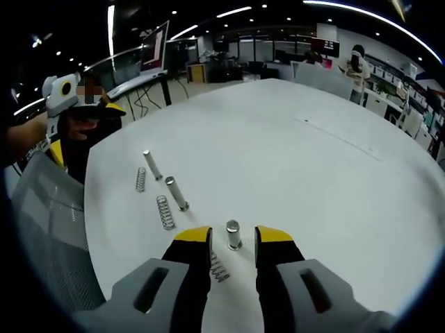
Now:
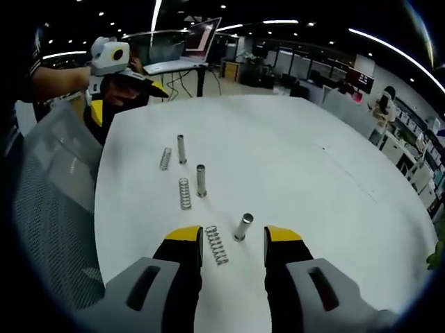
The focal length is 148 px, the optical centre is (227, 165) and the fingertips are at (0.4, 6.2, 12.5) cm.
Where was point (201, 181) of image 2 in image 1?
[177, 194]
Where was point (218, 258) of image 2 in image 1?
[217, 275]
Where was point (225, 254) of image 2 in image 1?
[224, 270]
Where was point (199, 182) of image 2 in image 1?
[174, 195]
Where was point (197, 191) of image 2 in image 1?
[178, 205]
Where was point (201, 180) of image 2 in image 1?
[176, 192]
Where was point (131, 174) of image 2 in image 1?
[112, 205]
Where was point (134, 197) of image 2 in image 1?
[119, 228]
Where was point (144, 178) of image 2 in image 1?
[124, 206]
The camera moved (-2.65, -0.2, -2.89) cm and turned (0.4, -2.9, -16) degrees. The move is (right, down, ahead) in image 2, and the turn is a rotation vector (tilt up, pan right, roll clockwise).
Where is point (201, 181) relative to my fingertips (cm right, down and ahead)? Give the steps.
Same point in image 1: (177, 194)
Lens distortion: too large to triangulate
Estimated depth ≈ 20.3 cm
Right of the camera = (x - centre x) × depth / focal length = (201 - 227) × 20.3 / 148 = -3.6 cm
Down from the camera = (y - centre y) × depth / focal length = (181 - 165) × 20.3 / 148 = 2.2 cm
Offset = (right, down, depth) - fingertips = (-3.6, 2.2, 20.3) - (0.4, 6.2, 12.5) = (-4.0, -4.0, 7.8) cm
Between the fingers? no
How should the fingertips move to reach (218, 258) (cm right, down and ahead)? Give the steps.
Same point in image 1: (217, 275)
Lens distortion: too large to triangulate
Estimated depth ≈ 15.6 cm
Right of the camera ≈ -1.2 cm
Down from the camera ≈ 11.6 cm
Offset = (right, down, depth) - fingertips = (-1.2, 11.6, 15.6) - (0.4, 6.2, 12.5) = (-1.6, 5.4, 3.1) cm
Between the fingers? no
